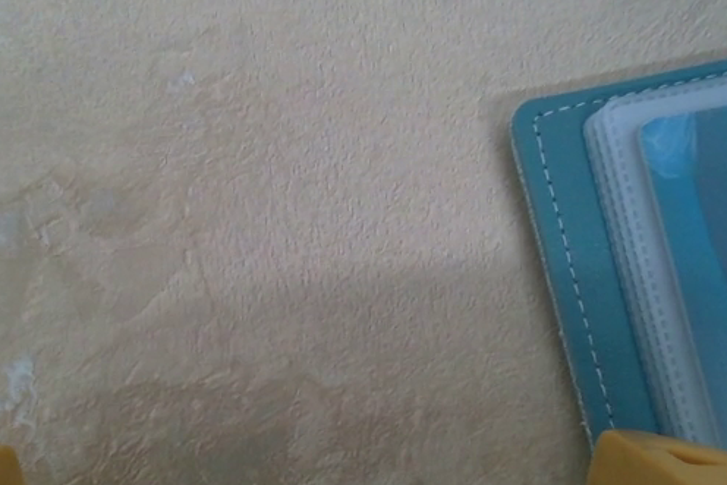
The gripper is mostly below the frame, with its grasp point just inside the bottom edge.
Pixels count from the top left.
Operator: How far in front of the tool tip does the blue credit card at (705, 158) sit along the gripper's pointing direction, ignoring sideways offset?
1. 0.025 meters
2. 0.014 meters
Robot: 1
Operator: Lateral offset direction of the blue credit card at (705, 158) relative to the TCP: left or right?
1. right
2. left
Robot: 1
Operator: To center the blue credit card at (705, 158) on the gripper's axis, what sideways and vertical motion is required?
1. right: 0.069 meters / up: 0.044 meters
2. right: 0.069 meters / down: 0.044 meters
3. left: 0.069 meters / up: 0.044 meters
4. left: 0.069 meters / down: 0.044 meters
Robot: 1
